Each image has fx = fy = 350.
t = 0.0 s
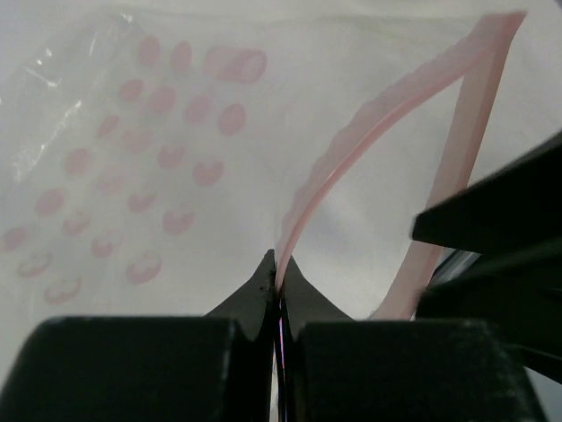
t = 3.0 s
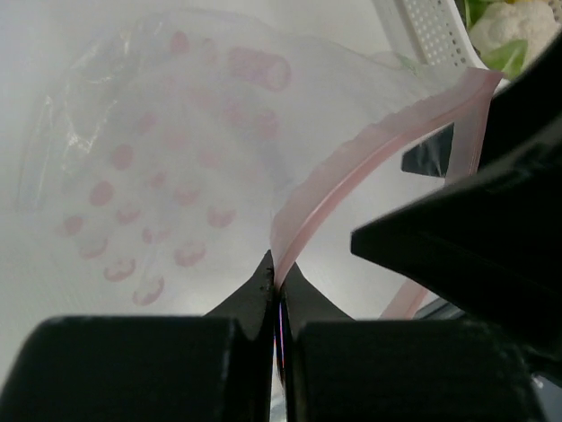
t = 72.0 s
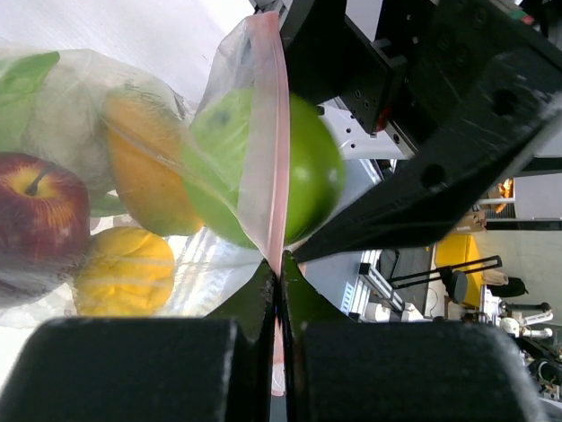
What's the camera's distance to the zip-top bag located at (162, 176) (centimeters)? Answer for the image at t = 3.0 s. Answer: 37.0
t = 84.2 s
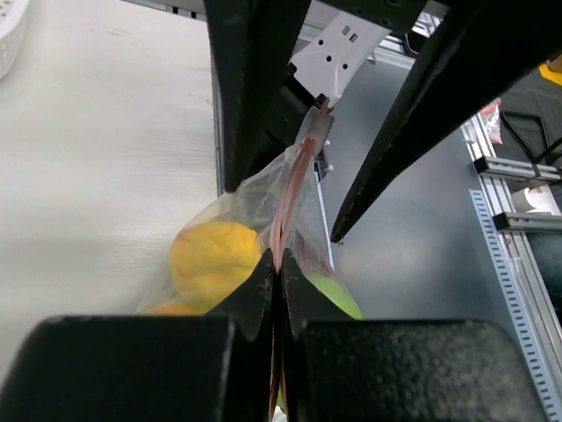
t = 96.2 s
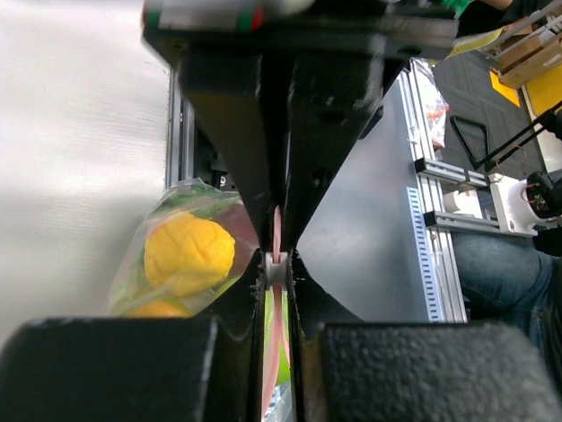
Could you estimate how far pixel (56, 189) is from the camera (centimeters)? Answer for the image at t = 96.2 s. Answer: 38.7
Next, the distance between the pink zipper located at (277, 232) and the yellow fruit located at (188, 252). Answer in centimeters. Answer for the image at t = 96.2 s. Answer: 11.6
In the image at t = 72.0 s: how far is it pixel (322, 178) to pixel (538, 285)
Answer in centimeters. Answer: 516.2
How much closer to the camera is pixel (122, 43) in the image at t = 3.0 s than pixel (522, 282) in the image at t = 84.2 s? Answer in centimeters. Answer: 27.1
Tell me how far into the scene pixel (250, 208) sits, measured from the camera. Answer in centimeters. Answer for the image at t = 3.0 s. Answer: 39.5
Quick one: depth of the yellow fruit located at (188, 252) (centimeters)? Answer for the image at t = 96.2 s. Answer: 24.9
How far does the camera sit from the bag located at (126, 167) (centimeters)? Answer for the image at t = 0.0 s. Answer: 32.4
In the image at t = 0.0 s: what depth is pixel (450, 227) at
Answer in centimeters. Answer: 16.2
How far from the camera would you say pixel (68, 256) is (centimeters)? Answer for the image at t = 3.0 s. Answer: 34.0
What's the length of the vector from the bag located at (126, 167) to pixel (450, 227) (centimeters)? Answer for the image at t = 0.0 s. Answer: 27.8
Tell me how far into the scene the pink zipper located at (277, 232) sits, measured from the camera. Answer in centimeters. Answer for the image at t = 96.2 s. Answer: 15.4
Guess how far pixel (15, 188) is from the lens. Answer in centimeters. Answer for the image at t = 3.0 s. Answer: 33.0
